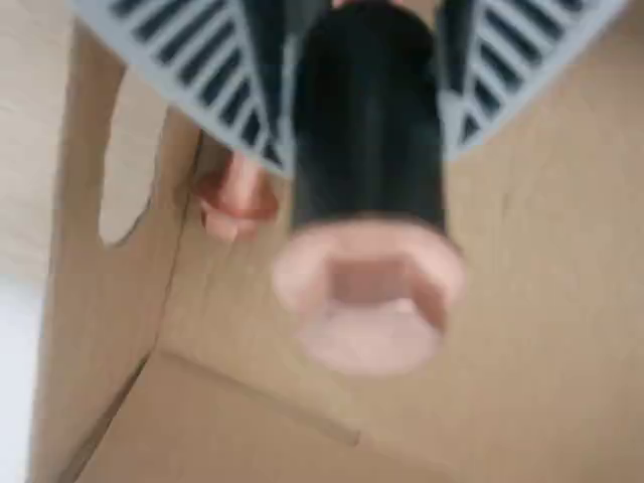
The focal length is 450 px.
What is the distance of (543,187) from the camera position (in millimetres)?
204

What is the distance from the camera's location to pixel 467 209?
0.209 meters

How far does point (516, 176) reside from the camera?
0.203 metres

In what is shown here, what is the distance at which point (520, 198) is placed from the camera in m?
0.205

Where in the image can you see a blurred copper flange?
(236, 195)

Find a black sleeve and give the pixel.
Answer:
(368, 171)
